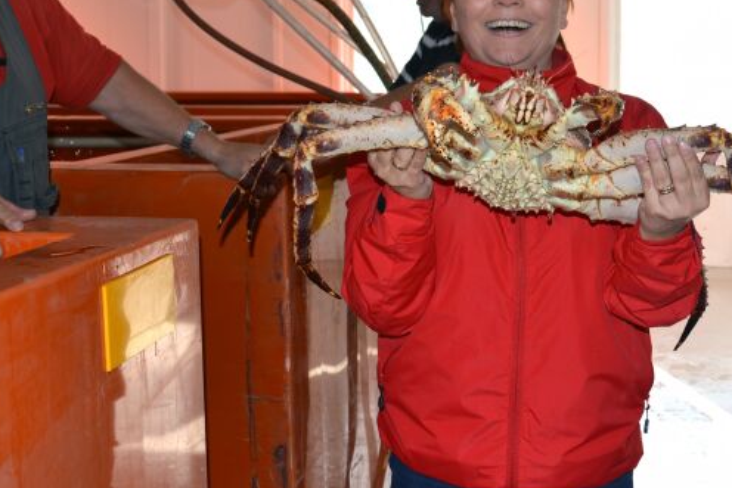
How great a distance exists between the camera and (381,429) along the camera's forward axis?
6.60ft

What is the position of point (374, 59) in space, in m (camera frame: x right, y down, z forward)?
(0.03, -0.75, 4.23)

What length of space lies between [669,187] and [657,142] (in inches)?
3.3

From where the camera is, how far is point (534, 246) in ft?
6.21

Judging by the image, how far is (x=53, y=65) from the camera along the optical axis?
9.00 ft

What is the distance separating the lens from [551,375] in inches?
72.1

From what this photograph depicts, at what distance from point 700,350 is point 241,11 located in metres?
4.86

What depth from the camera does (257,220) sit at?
2.41 metres

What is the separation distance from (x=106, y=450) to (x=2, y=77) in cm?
123

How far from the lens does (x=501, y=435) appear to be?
1835 mm

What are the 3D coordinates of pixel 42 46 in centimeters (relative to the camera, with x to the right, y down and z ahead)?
(-82, -50, 269)

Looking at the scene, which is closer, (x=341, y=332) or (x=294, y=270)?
(x=294, y=270)

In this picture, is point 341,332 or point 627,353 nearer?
point 627,353

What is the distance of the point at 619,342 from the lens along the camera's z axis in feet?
6.18

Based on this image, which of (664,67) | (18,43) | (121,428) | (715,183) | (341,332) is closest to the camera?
(121,428)

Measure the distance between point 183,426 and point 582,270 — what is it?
29.4 inches

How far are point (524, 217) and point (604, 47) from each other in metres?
6.69

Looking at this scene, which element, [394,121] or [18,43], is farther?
[18,43]

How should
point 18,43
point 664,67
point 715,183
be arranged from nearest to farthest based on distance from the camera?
1. point 715,183
2. point 18,43
3. point 664,67

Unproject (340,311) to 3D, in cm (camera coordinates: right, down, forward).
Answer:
(-7, 19, 307)

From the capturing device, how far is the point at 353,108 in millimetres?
2007

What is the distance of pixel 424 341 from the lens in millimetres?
1899

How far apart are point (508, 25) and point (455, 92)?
7.9 inches
